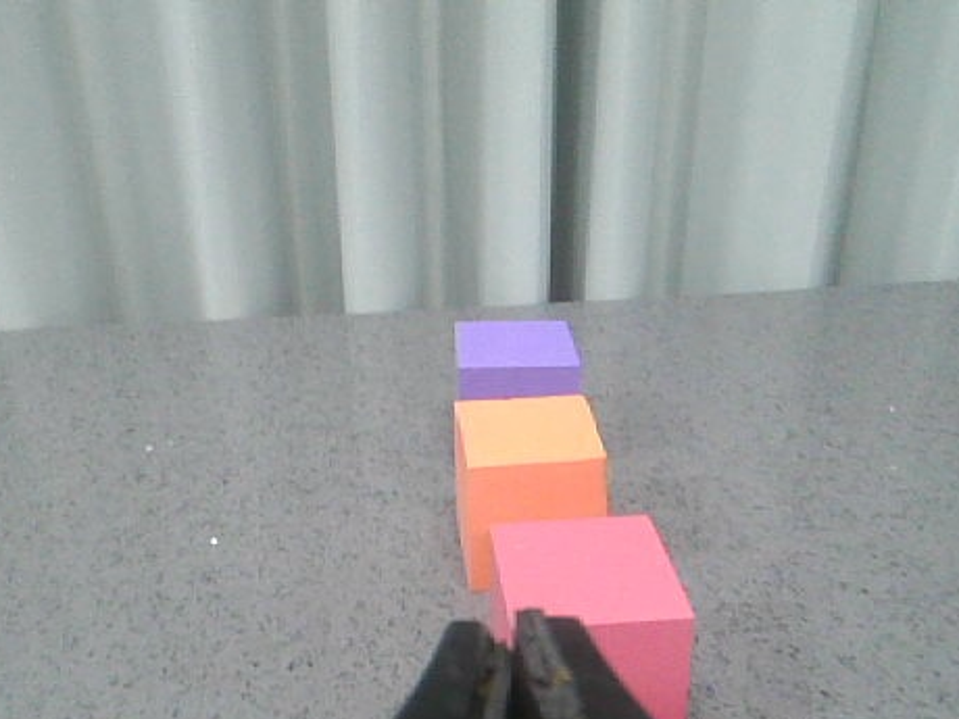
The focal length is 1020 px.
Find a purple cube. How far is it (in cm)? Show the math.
Pixel: (509, 359)
Opposite edges: (458, 360), (579, 355)
Span in pixels = sqrt((579 - 458)^2 + (360 - 355)^2) = 121 px
Physical span ≈ 6.0 cm
Depth = focal length * physical span / span in pixels = 1020 * 6.0 / 121 = 50.6 cm
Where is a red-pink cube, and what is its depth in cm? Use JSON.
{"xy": [601, 572], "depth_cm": 34.7}
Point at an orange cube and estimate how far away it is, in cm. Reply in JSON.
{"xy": [532, 463], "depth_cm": 41.1}
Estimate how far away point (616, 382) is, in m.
0.624
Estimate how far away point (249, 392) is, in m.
0.607
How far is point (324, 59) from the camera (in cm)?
66.1
